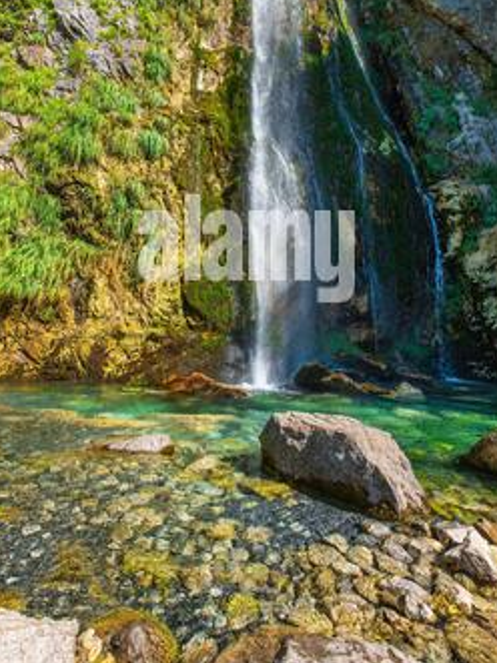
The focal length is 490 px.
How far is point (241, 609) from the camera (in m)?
2.107
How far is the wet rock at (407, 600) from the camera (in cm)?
215.3
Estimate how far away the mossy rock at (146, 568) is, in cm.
241.0
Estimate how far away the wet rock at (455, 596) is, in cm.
215.6
